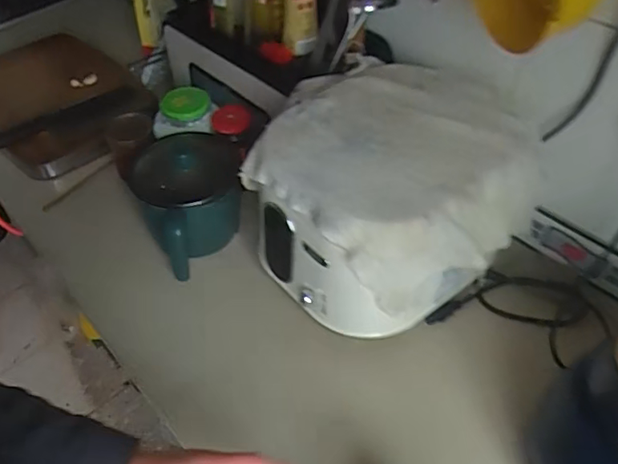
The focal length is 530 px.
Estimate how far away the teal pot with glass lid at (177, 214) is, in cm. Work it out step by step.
Endpoints: (184, 133), (184, 280)
Real size ~ 21.9 cm
Apparent size = 280 - 133 = 147 px
Distance from the camera = focal length * real size / apparent size = 530 * 21.9 / 147 = 79.0 cm
